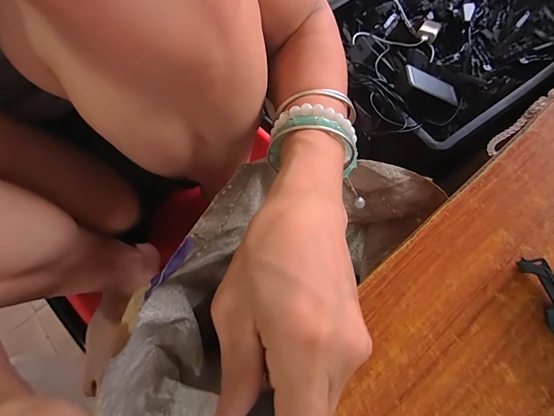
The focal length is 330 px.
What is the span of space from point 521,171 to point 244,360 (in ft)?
0.766

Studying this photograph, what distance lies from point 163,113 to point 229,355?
12.5 centimetres

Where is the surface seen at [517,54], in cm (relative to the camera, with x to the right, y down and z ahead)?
(51.8, -32.9, 65.8)

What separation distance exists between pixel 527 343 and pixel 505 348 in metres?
0.015

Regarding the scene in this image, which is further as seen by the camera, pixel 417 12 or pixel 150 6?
pixel 417 12

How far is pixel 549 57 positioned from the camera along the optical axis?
630 mm

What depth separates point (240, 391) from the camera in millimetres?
132

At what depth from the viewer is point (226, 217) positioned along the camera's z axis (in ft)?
0.849

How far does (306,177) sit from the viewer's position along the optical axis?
0.565 feet

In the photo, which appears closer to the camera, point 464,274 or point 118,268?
point 464,274

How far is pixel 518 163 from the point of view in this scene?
0.232 m

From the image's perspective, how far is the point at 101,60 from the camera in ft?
0.475

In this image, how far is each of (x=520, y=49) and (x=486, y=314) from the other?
73.3cm

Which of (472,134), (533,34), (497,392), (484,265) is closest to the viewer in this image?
(497,392)

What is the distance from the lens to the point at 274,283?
126mm

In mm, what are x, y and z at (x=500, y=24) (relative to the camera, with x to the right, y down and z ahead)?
(514, -420, 707)

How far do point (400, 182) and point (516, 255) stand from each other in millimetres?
108

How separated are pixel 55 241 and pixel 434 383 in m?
0.253

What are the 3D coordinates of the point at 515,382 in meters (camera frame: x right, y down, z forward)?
(0.143, 0.105, 0.184)

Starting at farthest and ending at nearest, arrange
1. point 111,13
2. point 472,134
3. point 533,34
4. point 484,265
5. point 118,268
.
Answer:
point 533,34 > point 472,134 > point 118,268 > point 484,265 > point 111,13

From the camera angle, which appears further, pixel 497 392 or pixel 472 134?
pixel 472 134

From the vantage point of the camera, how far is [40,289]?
26.7cm

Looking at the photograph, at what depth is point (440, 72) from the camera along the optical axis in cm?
63.1
